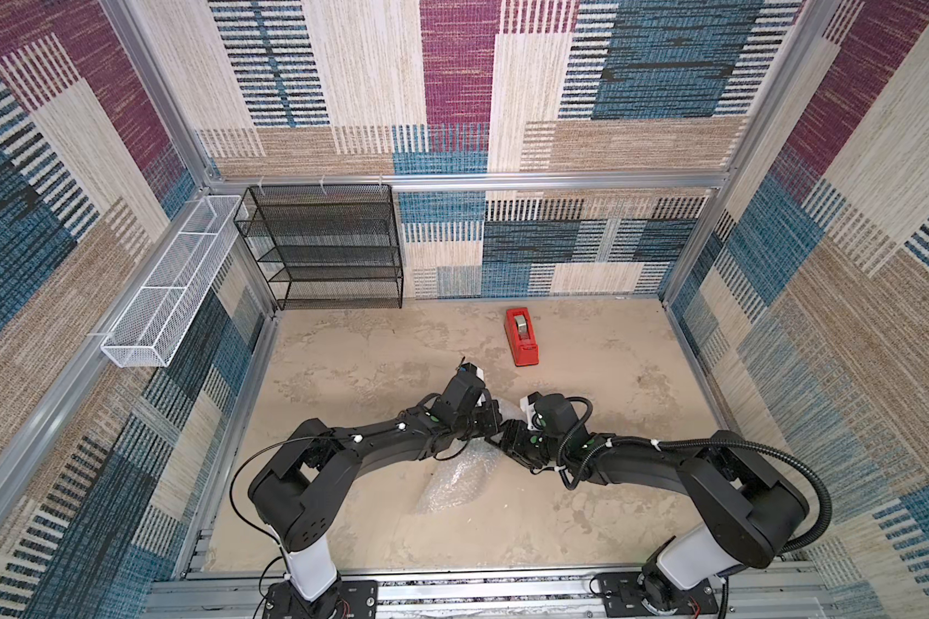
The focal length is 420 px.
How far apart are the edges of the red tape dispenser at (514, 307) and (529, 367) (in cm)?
16.5
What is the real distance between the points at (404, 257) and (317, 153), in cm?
33.7
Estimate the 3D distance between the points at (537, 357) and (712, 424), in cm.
43.4
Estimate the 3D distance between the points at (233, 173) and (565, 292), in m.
0.933
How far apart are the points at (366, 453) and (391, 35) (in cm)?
72.1
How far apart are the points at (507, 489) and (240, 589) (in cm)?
54.5
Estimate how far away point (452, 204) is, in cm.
103.0
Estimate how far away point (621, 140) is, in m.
0.906
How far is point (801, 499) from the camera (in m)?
0.469
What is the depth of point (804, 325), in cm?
78.2
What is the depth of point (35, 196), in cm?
56.8
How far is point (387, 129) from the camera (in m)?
0.877
